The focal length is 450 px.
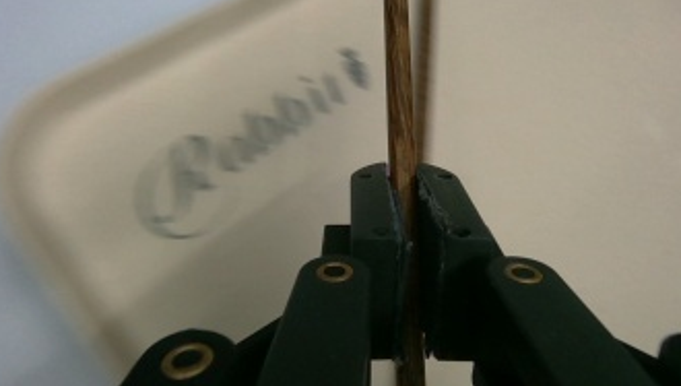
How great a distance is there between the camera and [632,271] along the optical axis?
0.17 metres

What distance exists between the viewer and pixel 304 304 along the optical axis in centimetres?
6.5

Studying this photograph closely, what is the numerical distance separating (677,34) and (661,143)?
77 mm

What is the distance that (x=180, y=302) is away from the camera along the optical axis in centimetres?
14.1

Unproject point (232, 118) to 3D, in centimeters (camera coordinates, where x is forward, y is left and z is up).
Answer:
(16.7, 4.0, 2.8)

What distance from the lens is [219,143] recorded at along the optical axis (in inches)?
6.40

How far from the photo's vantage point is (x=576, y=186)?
0.18m

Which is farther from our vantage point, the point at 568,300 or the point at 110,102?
the point at 110,102

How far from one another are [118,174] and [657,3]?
277 mm

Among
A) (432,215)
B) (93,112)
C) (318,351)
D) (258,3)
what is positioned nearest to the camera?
(318,351)

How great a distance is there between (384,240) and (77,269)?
0.11 m

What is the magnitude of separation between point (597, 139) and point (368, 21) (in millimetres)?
113

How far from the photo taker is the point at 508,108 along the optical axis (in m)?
0.19

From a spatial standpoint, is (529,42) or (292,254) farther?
(529,42)

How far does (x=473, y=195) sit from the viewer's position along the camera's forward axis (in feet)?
0.56

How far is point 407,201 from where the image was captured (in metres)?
0.10

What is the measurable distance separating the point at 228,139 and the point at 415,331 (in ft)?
0.35

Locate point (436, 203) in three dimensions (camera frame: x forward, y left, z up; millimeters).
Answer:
(87, -19, -2)

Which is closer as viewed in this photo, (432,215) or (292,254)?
(432,215)

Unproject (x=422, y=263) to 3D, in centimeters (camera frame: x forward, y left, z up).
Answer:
(8.7, -1.6, -1.3)

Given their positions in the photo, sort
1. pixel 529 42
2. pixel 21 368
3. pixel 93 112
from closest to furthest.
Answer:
pixel 21 368 → pixel 93 112 → pixel 529 42

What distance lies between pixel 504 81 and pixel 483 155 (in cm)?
4.1

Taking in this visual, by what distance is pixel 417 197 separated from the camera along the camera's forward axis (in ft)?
0.31
